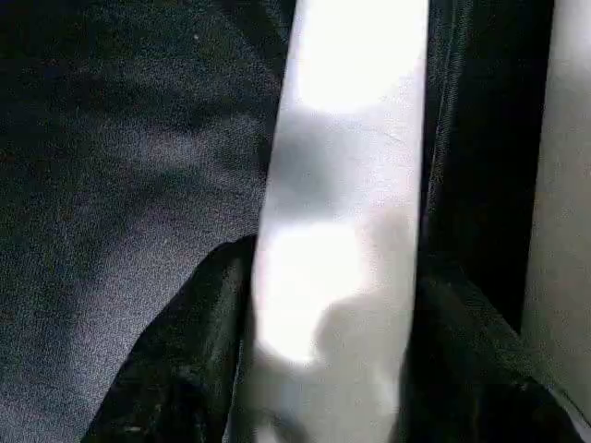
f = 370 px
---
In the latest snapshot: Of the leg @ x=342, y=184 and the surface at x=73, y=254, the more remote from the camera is the surface at x=73, y=254.
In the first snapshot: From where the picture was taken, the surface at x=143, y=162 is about 13.2 cm away.
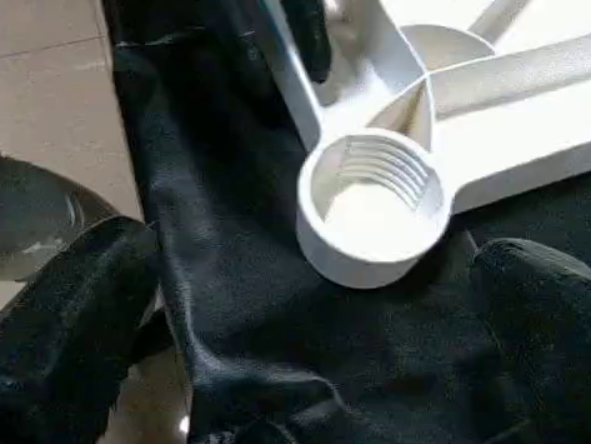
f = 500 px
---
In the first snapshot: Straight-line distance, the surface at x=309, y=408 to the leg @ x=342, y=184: 4.8 cm.
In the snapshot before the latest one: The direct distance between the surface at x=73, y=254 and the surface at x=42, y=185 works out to 2.9 cm.
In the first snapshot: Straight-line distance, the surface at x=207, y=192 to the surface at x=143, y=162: 2.7 cm.
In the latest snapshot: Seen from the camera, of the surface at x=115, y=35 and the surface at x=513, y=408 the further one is the surface at x=115, y=35.
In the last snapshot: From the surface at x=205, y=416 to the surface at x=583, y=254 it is 17.5 cm.
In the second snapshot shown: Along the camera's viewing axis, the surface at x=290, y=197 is 22.2 cm out.
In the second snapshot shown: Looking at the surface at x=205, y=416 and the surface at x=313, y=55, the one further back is the surface at x=313, y=55.
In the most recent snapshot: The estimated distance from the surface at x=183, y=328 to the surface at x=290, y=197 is 7.3 cm.
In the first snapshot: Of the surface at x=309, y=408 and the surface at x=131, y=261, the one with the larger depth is the surface at x=131, y=261.
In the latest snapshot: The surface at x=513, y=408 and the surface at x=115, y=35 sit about 25.4 cm from each other.
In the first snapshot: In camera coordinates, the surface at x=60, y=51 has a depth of 14.0 cm.
